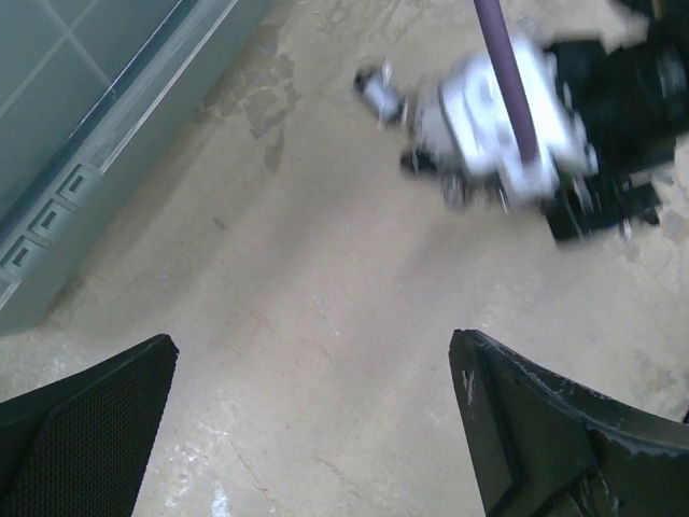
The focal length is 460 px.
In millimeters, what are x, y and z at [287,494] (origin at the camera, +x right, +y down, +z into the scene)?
(-38, 159, 308)

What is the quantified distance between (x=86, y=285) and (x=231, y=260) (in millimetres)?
98

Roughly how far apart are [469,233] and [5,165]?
0.940ft

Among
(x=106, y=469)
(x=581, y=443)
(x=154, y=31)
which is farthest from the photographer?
(x=154, y=31)

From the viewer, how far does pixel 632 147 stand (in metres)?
0.236

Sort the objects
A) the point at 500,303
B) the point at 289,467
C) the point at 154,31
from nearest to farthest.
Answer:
the point at 154,31 → the point at 289,467 → the point at 500,303

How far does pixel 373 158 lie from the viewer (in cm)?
34.9

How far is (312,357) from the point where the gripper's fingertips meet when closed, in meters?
0.181

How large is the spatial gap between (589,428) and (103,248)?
12.46 inches

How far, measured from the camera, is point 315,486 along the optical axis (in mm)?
312

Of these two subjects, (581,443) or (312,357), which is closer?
(581,443)

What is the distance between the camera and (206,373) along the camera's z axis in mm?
312

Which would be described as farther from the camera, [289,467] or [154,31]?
[289,467]

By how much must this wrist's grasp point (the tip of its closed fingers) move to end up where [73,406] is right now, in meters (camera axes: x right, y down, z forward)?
(-0.043, 0.002, -0.062)

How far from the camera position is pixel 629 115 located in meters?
0.226

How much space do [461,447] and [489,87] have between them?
9.69 inches

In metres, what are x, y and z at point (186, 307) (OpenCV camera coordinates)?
(-0.108, 0.034, 0.316)

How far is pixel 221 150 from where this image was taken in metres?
0.335

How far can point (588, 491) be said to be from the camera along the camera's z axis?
0.071 metres

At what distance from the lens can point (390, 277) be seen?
339 millimetres

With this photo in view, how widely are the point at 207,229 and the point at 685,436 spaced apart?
0.298 meters

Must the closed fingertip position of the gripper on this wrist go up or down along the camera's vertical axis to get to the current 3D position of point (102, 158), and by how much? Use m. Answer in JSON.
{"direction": "up", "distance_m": 0.072}

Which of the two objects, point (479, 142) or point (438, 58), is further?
point (438, 58)

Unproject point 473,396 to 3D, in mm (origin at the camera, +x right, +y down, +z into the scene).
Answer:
(36, 39, 130)

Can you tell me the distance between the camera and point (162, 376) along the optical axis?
131 mm

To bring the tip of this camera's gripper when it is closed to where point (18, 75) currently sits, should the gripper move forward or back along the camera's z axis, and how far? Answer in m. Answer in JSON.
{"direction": "forward", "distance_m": 0.021}

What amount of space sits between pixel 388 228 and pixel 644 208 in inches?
6.39
